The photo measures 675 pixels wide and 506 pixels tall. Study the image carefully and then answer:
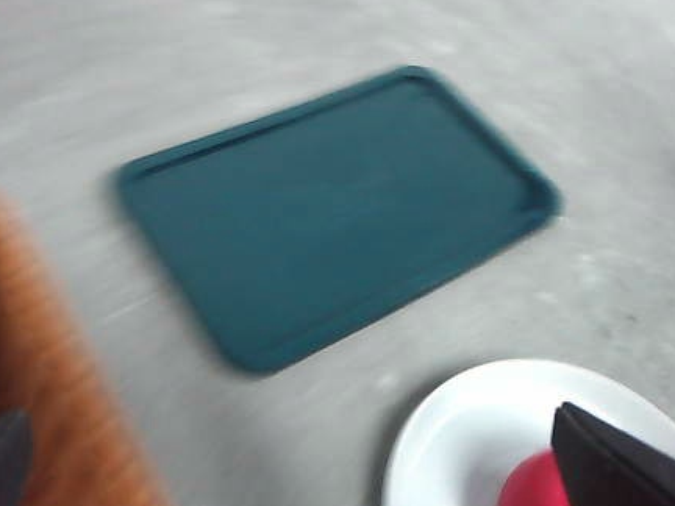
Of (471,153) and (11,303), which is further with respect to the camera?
(471,153)

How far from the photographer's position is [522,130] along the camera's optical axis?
1.778ft

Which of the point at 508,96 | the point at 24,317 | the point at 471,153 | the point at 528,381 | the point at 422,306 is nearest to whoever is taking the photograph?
the point at 24,317

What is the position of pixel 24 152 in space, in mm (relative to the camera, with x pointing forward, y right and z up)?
(429, -193, 62)

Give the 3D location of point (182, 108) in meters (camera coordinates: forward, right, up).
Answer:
(0.481, -0.106, 0.099)

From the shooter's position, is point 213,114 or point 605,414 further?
point 213,114

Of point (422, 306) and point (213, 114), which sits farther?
point (213, 114)

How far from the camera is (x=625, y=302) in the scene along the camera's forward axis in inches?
18.29

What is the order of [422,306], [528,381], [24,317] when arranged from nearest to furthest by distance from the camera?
[24,317] < [528,381] < [422,306]

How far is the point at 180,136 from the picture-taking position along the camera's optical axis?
1.527ft

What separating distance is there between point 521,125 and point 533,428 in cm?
24.8

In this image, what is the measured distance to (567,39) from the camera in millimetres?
625

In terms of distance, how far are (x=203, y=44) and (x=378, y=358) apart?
10.88 inches

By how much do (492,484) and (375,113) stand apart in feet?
0.885

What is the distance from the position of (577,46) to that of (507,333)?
0.313 meters

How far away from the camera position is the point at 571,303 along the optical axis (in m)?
0.454

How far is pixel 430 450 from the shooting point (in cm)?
36.7

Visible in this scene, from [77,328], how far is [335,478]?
0.155 meters

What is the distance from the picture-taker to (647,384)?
430 millimetres

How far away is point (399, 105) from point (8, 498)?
0.451 m

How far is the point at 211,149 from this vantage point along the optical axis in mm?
459

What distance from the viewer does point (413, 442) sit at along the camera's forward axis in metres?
0.362

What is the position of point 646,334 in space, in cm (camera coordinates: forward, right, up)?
(45.2, 19.0, -5.1)
